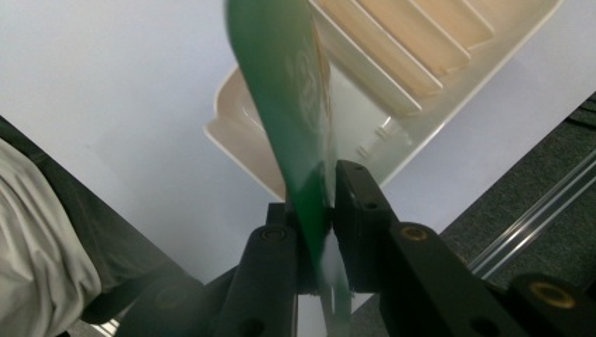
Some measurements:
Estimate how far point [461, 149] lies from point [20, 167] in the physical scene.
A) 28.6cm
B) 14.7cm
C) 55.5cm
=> C) 55.5cm
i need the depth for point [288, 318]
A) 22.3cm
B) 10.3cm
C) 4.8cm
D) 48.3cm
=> C) 4.8cm
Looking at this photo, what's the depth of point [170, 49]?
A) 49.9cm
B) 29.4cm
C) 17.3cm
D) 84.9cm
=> B) 29.4cm
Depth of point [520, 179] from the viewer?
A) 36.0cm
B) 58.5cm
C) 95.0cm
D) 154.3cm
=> C) 95.0cm
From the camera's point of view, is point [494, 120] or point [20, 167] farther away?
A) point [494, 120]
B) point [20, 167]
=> B) point [20, 167]
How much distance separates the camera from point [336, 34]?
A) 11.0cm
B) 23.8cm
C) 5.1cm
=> B) 23.8cm
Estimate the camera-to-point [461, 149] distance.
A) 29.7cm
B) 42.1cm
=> A) 29.7cm
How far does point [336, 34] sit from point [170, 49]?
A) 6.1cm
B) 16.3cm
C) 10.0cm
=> B) 16.3cm
